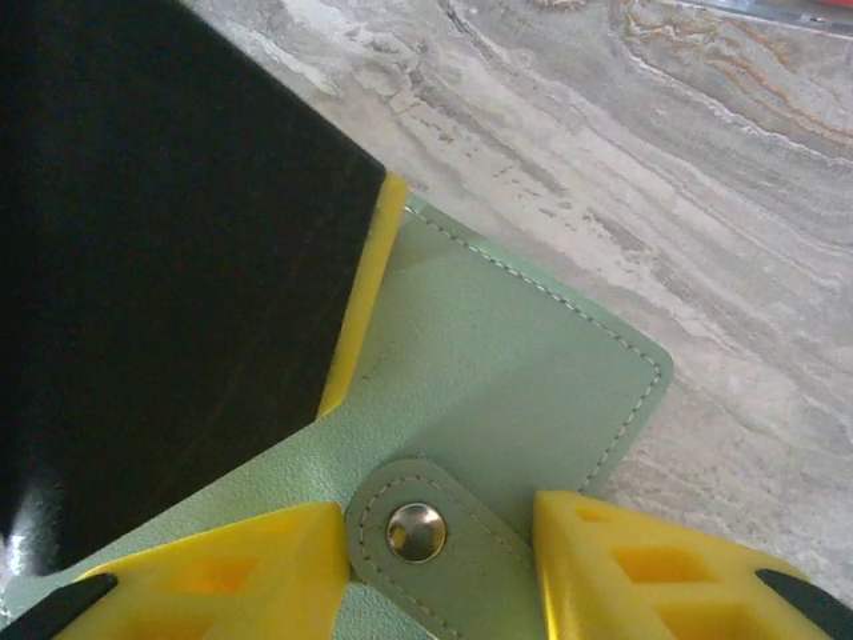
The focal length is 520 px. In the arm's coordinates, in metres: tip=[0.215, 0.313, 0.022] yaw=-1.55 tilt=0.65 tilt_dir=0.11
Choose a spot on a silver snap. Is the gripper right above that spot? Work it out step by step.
Silver snap: at (416, 531)
Going straight down, the gripper lands at: (434, 517)
Gap right in the image: about -0.003 m
Gap up in the image: about -0.002 m
Image right, in the arm's axes = (cos(yaw), sin(yaw)) = (cos(-1.55), sin(-1.55)) = (0.021, -1.000)
Image up, in the arm's axes = (-sin(yaw), cos(yaw)) = (1.000, 0.021)
Move = gap right * image right + gap up * image up = -0.003 * (0.021, -1.000) + (-0.002) * (1.000, 0.021) = (-0.002, 0.003) m
Goal = tip + move = (0.215, 0.313) + (-0.002, 0.003) = (0.213, 0.316) m
Distance to move = sqrt((-0.002)^2 + 0.003^2) = 0.004 m
Lined up (within 0.02 m)? 0.004 < 0.02, so yes
